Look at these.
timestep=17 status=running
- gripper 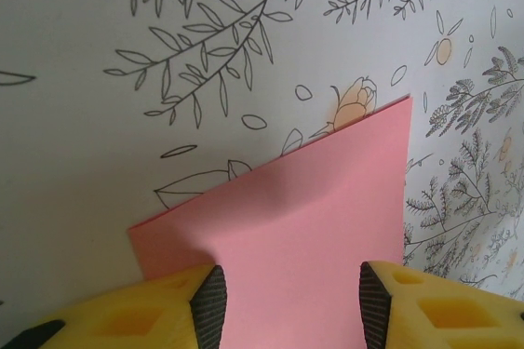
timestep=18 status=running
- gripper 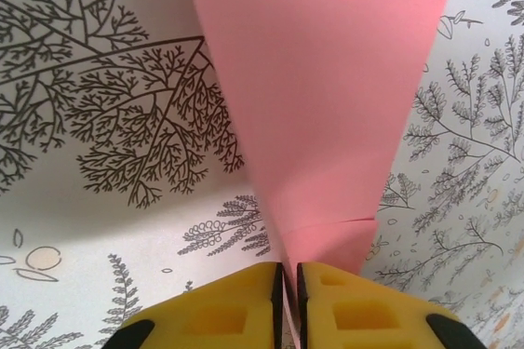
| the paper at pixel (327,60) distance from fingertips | 6 centimeters. |
